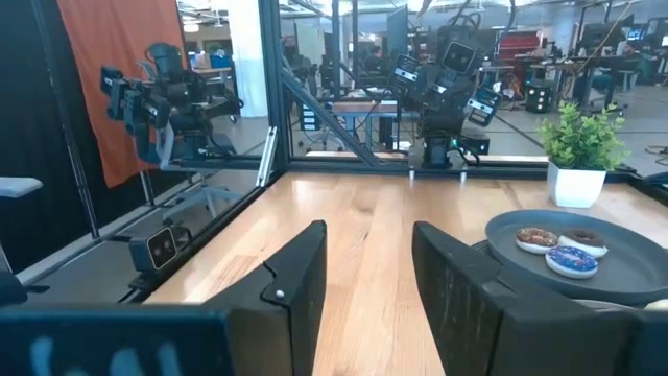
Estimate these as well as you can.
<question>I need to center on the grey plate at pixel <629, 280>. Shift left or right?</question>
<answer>right</answer>
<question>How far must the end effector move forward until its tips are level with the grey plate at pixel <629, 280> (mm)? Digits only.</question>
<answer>222</answer>
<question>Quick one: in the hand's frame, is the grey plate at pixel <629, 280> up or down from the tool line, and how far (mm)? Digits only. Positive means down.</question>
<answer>+173</answer>
